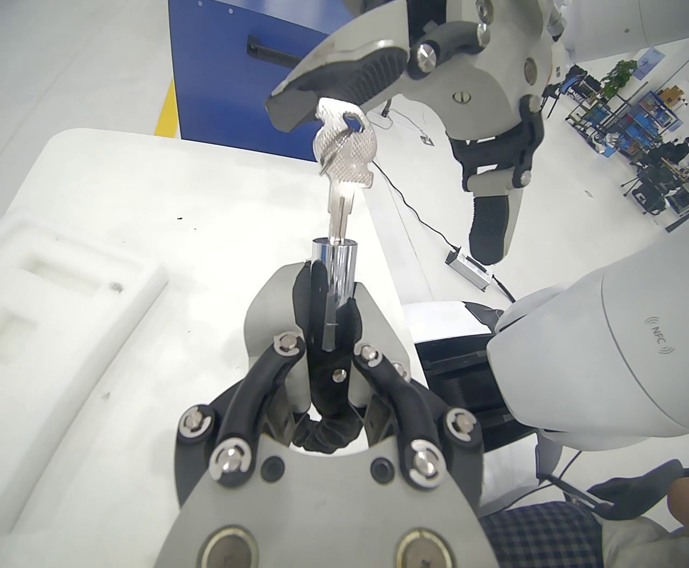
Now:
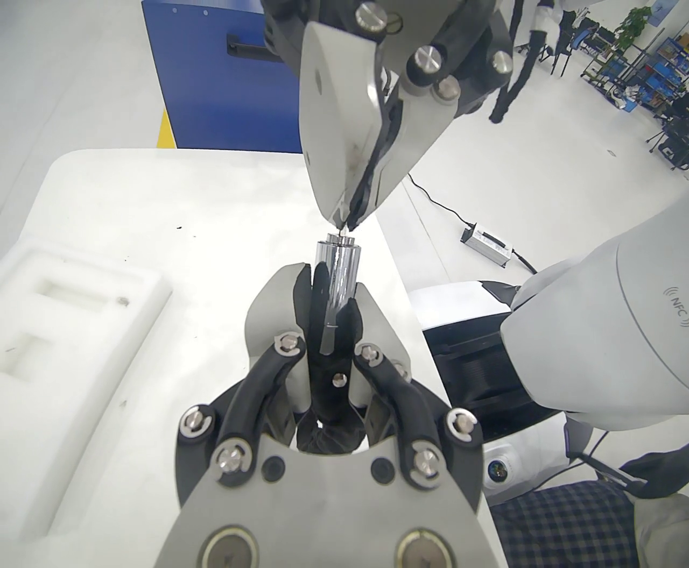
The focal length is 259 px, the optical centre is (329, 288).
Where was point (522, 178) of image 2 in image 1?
hidden
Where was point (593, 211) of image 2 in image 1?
[569, 246]
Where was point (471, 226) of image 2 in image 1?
[456, 249]
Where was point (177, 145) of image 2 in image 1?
[182, 136]
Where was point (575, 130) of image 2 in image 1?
[557, 169]
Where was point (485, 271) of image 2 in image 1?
[466, 293]
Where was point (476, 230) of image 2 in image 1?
[460, 253]
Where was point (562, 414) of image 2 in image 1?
[534, 435]
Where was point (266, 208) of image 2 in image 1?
[269, 209]
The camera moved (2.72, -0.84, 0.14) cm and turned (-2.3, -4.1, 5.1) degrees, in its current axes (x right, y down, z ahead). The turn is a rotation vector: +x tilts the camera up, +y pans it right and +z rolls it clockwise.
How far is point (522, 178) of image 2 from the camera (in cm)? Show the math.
In image 1: hidden, so can't triangulate
Depth by eye ≈ 200.3 cm
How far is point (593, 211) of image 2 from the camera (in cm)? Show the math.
In image 1: (569, 246)
Lens distortion: too large to triangulate
Depth by eye ≈ 201.3 cm
